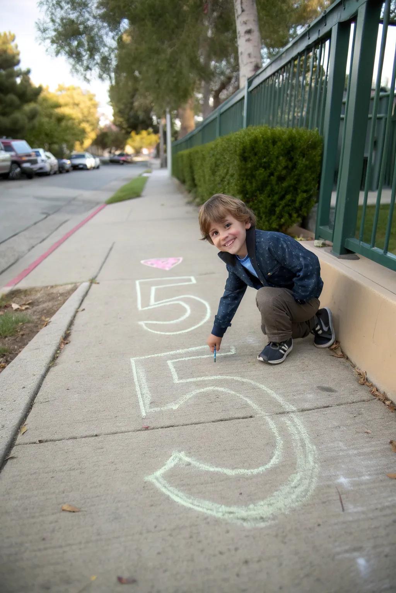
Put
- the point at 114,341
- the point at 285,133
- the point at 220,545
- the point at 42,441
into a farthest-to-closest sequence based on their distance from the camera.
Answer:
the point at 285,133
the point at 114,341
the point at 42,441
the point at 220,545

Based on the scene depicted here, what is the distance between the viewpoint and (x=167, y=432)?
2.31 m

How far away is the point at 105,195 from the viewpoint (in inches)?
652

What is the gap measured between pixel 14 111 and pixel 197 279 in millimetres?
32460

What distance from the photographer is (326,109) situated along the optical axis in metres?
4.08

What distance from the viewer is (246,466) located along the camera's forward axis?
203 cm

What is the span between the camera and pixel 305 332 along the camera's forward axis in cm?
315

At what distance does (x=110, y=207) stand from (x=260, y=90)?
710 centimetres

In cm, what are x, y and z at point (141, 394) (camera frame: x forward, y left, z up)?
(269, 35, -61)

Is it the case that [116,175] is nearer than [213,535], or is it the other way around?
[213,535]

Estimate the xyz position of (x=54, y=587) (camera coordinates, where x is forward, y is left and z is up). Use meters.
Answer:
(1.51, 0.50, -1.01)

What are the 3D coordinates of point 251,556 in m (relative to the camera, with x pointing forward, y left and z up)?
(1.58, -0.19, -0.95)

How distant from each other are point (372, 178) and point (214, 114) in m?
4.68

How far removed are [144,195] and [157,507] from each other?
46.8 ft

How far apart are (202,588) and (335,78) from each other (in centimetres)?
402

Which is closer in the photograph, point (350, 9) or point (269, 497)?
point (269, 497)

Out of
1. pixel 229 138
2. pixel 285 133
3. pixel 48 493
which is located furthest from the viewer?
pixel 229 138

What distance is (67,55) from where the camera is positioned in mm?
13984

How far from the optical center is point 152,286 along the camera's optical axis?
4.77 meters

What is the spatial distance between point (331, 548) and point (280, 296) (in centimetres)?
156

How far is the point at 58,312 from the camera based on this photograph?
413 centimetres

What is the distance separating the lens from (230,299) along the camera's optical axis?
2979 millimetres

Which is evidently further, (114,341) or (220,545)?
(114,341)
